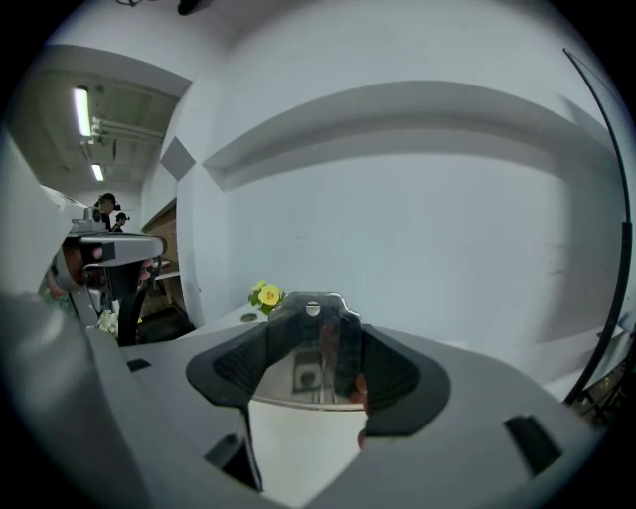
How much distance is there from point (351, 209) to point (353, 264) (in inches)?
7.83

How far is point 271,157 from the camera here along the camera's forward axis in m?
0.631

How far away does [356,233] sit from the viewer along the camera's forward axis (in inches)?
20.26

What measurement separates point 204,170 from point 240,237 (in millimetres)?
458

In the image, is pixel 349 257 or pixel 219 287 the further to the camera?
pixel 219 287

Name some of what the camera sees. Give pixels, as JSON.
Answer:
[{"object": "clip", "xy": [313, 343]}]

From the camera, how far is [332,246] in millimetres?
557

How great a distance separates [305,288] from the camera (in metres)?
0.623

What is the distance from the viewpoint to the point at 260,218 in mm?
692

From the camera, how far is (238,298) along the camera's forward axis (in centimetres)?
83.6

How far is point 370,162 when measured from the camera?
1.520 ft

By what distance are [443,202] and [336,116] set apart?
477mm

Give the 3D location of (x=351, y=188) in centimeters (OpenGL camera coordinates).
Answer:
(11.2, 22.7, -50.3)

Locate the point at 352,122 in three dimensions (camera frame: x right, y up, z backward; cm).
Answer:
(12.5, 49.6, -46.2)

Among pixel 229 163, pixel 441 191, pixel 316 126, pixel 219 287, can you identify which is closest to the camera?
pixel 441 191

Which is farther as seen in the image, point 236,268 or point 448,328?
point 236,268

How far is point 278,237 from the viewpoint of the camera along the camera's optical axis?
2.152 ft

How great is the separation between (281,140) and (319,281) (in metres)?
0.650
